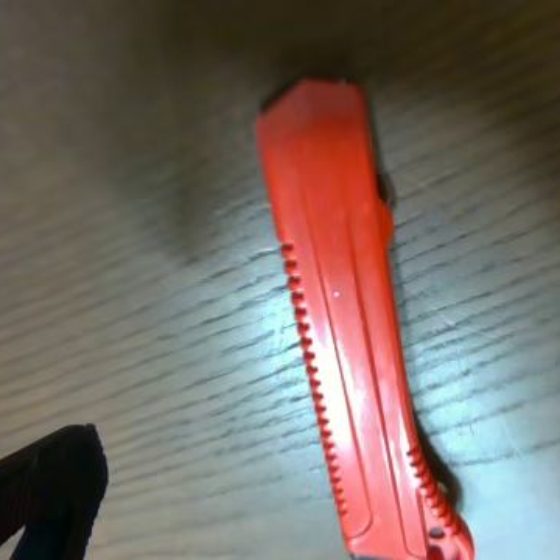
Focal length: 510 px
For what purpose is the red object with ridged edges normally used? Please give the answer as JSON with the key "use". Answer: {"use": "cutting materials such as cardboard, paper and tape"}
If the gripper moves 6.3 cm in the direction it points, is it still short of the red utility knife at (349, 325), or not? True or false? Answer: false
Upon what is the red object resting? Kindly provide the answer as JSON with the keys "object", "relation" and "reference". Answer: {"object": "red utility knife", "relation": "on", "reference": "wood-grained surface"}
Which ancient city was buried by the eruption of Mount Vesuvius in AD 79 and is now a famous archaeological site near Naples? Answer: Pompeii
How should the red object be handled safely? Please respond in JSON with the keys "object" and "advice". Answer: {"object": "red utility knife", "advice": "Grasp it by the plastic handle, keep the blade retracted when it is not in use, and keep fingers away from the blade end."}
